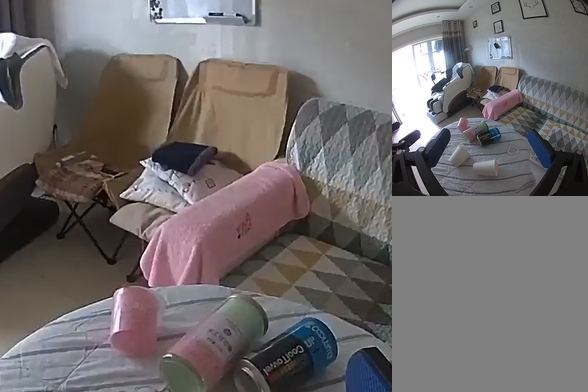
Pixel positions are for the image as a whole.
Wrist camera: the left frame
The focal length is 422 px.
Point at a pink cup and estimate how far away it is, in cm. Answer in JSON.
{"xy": [135, 319], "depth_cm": 48.3}
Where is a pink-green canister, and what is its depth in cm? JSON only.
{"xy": [213, 358], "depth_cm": 41.9}
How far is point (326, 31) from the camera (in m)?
1.322
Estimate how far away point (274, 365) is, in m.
0.401
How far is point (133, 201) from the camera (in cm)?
158.7
